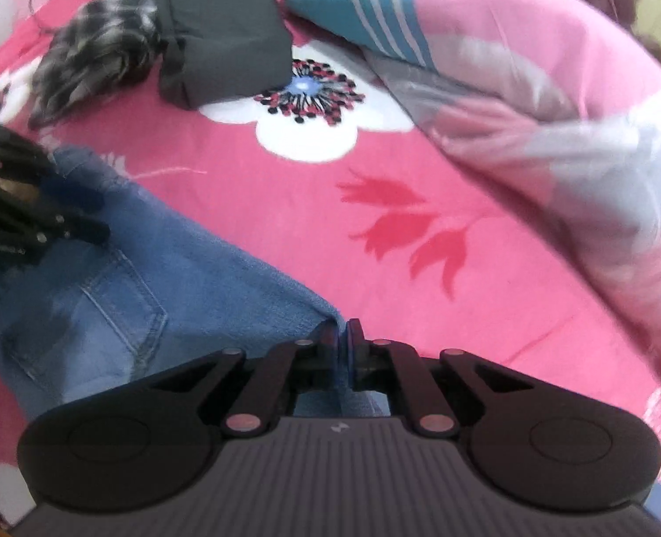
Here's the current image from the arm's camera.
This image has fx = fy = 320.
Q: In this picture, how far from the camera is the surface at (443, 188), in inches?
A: about 11.5in
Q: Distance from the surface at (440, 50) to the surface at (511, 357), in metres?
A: about 0.282m
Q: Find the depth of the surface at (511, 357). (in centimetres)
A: about 23.1cm
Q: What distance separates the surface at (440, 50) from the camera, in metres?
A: about 0.243m
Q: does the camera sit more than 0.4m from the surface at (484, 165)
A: no
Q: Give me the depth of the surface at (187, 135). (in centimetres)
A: about 27.2cm
